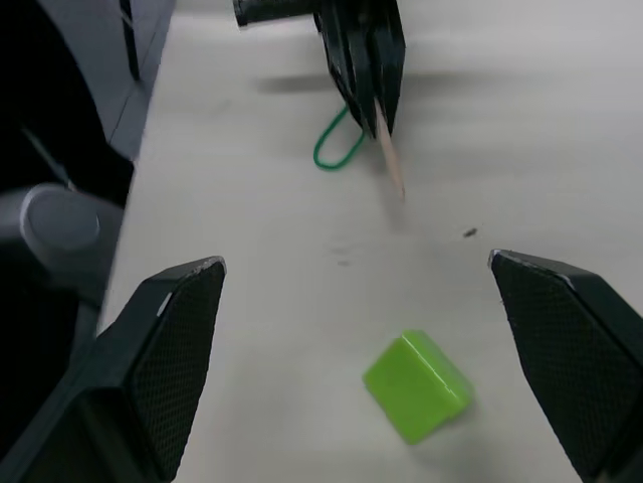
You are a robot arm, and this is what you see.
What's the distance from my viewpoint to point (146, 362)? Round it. 6 centimeters
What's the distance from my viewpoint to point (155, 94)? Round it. 24 centimeters
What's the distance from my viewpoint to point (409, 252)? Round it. 17 centimeters
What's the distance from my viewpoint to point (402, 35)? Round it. 18 centimeters
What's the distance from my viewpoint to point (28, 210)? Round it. 25 centimeters
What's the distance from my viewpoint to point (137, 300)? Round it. 7 centimeters
